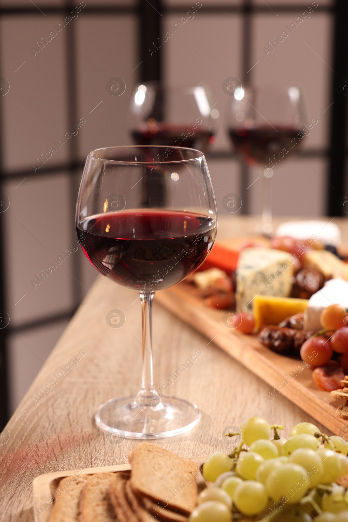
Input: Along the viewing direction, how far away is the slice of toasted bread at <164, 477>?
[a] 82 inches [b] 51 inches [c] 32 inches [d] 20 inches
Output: d
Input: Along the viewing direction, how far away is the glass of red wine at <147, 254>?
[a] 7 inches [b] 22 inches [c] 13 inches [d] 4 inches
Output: b
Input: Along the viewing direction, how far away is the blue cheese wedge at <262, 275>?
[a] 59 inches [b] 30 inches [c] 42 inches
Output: b
